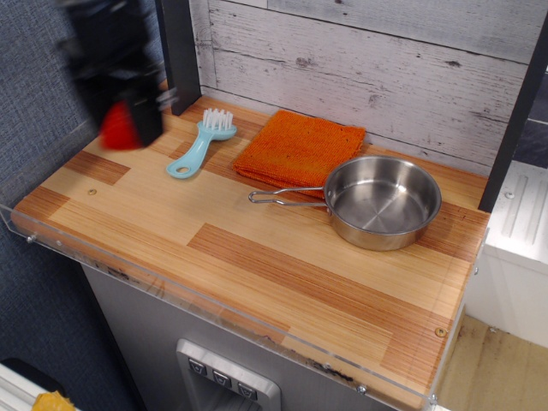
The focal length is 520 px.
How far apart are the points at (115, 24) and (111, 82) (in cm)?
4.5
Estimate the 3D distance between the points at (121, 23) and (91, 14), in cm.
2.4
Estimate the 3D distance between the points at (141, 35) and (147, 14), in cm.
1.5
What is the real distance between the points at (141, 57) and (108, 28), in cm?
2.7
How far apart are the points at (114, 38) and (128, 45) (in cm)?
1.3
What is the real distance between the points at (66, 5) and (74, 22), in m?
0.022
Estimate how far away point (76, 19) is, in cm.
33.7
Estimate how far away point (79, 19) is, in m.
0.336
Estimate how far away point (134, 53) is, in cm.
35.6
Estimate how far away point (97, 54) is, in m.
0.350
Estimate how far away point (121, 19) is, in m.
0.346
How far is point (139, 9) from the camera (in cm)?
35.6
